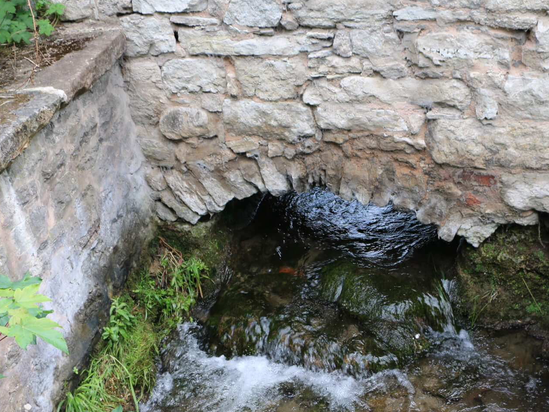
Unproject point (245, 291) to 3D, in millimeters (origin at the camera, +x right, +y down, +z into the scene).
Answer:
(-198, 598, 3933)

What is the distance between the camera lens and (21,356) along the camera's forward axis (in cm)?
266

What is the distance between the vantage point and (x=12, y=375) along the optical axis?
102 inches

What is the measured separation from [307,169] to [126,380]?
5.38 feet

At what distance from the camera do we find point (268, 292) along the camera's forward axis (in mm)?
3886

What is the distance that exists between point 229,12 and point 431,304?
217 cm

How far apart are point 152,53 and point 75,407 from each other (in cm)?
200

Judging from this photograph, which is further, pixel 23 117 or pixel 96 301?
pixel 96 301

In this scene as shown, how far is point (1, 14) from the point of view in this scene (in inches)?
125

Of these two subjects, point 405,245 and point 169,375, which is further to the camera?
point 405,245

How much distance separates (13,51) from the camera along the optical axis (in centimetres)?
322

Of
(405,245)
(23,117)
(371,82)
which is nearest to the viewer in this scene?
(23,117)

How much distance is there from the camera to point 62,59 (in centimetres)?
309

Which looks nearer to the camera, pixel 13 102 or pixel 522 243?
pixel 13 102

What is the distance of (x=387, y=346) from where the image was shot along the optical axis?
342 cm

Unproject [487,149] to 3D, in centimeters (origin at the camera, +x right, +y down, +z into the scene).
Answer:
(118, -31, 303)

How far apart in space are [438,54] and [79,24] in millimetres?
2036

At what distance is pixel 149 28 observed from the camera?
10.7ft

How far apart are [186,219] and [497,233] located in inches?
80.9

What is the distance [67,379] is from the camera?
3.05 metres

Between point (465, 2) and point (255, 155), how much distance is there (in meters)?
1.49

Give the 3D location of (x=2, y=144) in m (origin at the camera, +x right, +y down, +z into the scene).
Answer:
(-1.09, -0.25, 2.38)

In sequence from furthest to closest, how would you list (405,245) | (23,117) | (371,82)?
(405,245) > (371,82) > (23,117)
